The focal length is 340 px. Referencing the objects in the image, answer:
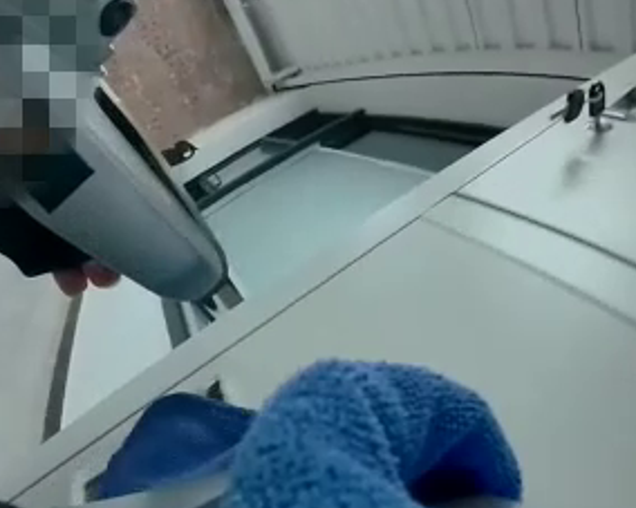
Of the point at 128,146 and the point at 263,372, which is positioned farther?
the point at 263,372

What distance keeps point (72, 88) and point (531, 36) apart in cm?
245.0

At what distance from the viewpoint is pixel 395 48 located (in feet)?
8.73

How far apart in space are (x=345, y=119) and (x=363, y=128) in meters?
0.18

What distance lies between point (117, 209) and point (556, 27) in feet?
7.80

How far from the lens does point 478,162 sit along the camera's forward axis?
236 millimetres

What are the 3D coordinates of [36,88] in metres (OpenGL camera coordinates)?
(-0.075, 0.046, -0.071)

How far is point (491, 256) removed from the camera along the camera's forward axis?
159 millimetres

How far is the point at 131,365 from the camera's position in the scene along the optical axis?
119.1 cm

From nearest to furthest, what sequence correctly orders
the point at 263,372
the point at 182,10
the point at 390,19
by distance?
the point at 263,372, the point at 390,19, the point at 182,10

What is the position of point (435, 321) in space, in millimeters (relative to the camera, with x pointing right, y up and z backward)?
(52, -29, -142)

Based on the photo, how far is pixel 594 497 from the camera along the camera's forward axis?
67 millimetres

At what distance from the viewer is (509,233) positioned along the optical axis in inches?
6.57

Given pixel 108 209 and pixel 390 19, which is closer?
pixel 108 209

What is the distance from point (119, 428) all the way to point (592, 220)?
28.2 centimetres

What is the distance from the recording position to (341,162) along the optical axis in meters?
2.52

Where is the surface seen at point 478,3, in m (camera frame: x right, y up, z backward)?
(1.019, 1.637, -1.828)

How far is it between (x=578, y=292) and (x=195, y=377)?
19.1 cm

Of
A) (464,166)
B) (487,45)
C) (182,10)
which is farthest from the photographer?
(182,10)

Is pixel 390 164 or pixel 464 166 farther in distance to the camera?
pixel 390 164

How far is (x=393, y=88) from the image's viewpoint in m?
2.57

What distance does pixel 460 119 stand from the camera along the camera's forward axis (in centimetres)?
219.4

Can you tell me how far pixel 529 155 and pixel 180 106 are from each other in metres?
4.66
